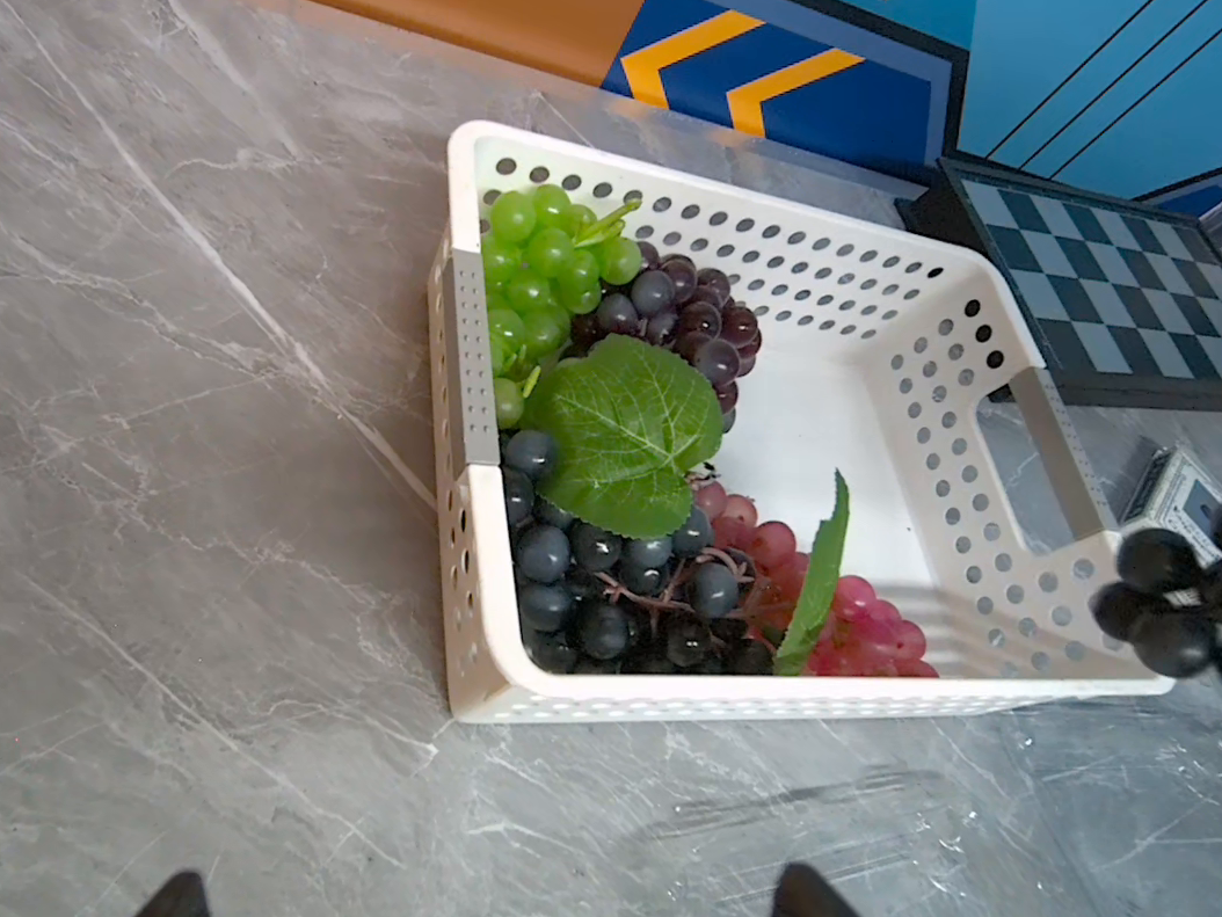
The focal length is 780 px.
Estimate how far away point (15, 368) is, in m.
0.282
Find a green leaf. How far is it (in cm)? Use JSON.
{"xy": [627, 410], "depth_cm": 28.6}
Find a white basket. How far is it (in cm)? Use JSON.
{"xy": [889, 314], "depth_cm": 42.8}
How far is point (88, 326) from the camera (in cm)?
30.0
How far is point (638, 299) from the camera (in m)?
0.334
